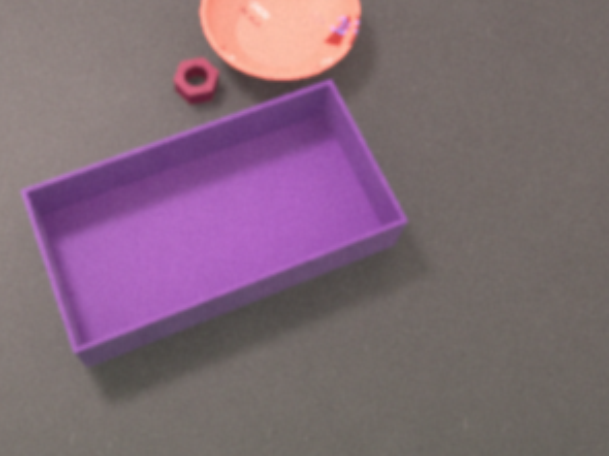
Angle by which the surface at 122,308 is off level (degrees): 0
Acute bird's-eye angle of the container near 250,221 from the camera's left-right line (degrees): 24
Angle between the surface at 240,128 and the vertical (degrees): 0
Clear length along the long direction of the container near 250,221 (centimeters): 28.5
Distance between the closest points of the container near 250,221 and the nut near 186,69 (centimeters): 5.2
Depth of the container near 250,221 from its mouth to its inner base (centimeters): 5.5
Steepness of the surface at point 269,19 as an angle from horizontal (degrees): 0
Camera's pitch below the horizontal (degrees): 68
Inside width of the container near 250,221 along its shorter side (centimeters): 14.4
